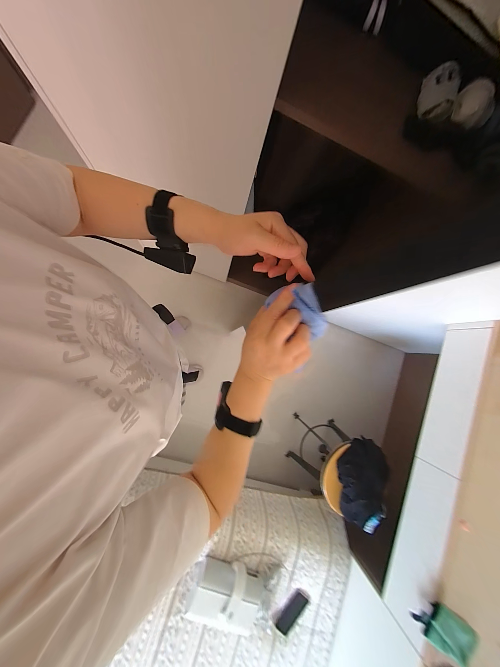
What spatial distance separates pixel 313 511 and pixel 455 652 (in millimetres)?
469

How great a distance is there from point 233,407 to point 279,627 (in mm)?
1073

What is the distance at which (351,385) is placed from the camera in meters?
1.45

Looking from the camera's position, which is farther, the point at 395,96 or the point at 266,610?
the point at 266,610

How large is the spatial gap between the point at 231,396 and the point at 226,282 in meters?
1.02

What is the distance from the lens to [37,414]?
0.15 meters

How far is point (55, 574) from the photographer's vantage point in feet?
0.45

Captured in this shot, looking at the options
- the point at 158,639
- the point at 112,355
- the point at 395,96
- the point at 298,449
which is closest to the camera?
the point at 112,355

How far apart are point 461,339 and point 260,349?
91.8 cm

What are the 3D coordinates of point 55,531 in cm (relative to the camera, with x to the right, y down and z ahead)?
(-13.0, 13.2, 14.8)

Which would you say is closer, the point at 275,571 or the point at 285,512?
the point at 275,571

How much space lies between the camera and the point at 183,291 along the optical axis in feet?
4.05

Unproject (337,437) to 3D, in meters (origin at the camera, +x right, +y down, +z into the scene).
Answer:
(0.436, 0.518, 1.102)

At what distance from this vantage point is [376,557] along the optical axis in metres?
0.80

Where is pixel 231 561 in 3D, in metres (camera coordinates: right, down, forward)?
(-0.069, 0.826, 0.806)

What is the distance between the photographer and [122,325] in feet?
0.86

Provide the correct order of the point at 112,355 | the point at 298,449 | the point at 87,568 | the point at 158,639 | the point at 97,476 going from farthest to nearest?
the point at 298,449 > the point at 158,639 > the point at 112,355 > the point at 97,476 > the point at 87,568

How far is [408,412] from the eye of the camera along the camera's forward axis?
1.19 m

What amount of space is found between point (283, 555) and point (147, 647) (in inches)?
20.00

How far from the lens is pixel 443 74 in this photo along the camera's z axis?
35.5 centimetres

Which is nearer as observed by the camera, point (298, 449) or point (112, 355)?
point (112, 355)

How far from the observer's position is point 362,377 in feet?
4.72

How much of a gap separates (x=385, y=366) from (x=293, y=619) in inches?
48.64
